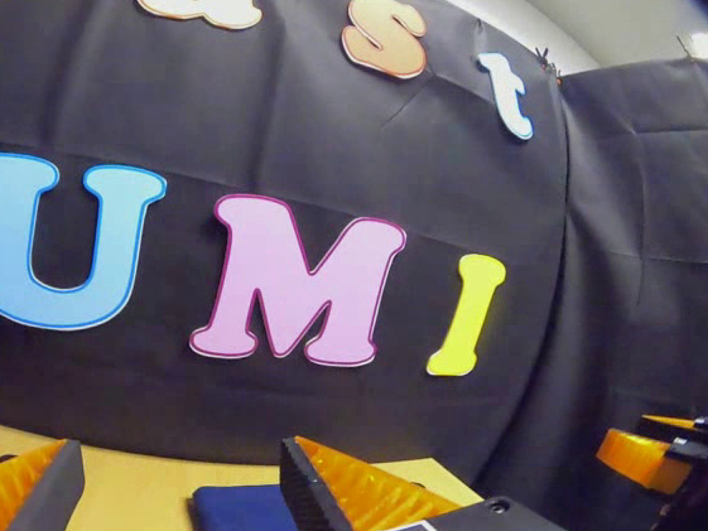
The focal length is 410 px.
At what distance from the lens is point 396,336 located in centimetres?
77.1

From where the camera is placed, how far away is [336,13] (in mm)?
649

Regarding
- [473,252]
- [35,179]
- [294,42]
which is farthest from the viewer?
[473,252]

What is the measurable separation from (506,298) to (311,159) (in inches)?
22.94

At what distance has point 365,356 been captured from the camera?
2.430 feet

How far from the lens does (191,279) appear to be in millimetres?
577

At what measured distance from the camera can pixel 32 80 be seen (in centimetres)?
40.5

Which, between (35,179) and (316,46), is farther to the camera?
(316,46)

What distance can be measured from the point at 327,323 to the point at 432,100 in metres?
0.531

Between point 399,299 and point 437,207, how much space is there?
21.0cm

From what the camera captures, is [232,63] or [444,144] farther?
[444,144]

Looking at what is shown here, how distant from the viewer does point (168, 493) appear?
1.812 feet

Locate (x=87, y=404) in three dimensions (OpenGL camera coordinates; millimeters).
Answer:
(-429, -282, -539)

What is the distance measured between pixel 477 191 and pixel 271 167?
45.2cm

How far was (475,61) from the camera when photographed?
81.3cm

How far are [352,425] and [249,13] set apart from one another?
35.49 inches

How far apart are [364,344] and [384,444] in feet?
1.002

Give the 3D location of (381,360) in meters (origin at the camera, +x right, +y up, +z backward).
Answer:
(0.063, -0.201, -0.766)

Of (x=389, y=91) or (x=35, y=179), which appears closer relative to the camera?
(x=35, y=179)

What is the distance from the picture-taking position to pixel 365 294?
713 mm

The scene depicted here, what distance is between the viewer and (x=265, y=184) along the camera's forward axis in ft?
1.992

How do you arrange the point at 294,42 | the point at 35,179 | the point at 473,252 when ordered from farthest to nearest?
the point at 473,252
the point at 294,42
the point at 35,179

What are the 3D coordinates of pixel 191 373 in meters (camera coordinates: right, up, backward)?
(-0.258, -0.208, -0.606)
